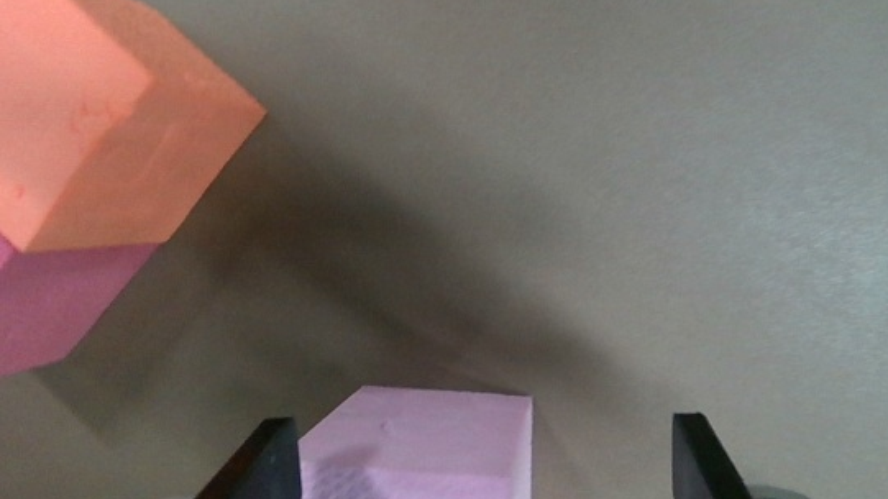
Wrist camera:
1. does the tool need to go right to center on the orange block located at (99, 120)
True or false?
False.
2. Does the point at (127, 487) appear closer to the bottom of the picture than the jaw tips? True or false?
True.
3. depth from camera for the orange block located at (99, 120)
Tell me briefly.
About 168 millimeters from the camera.
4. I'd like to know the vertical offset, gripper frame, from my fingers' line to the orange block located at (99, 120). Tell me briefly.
Jog 79 millimeters up.
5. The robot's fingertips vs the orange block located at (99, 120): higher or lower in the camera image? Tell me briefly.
The robot's fingertips are lower in the camera image.
